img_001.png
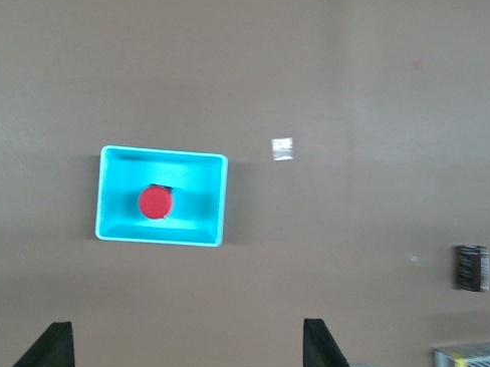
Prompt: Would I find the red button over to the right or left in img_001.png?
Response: left

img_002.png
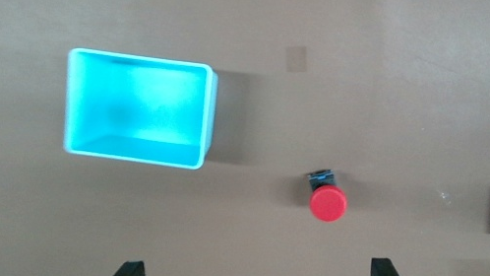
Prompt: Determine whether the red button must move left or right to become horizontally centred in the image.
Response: left

